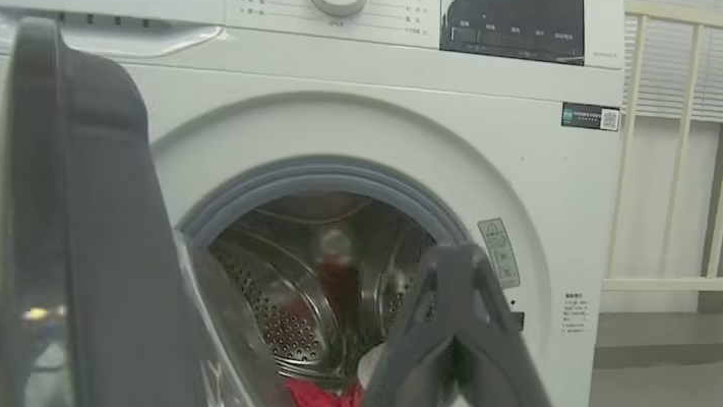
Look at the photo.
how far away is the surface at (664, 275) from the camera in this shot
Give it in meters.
1.445

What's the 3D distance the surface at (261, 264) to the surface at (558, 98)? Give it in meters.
0.540

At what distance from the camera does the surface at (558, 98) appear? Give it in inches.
18.3

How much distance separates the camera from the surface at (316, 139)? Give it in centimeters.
47.4

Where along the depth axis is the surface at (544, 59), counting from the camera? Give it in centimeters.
46.0

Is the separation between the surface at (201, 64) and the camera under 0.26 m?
No

